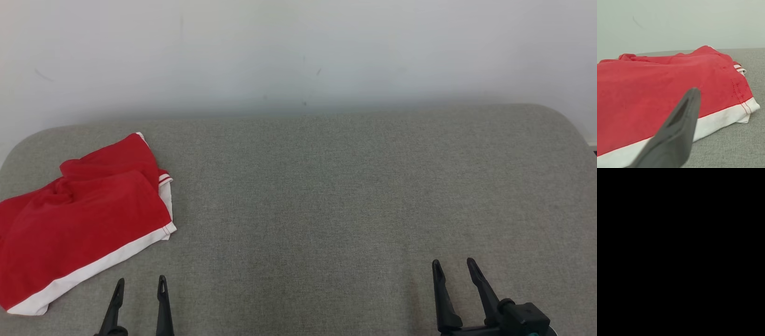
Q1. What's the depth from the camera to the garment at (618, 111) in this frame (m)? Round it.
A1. around 0.27 meters

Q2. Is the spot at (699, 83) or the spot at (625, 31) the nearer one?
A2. the spot at (699, 83)

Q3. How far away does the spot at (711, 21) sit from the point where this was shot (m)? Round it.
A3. around 0.64 meters

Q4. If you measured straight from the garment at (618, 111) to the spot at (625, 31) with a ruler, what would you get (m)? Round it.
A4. around 0.50 meters

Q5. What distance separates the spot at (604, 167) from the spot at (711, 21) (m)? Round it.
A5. around 0.49 meters

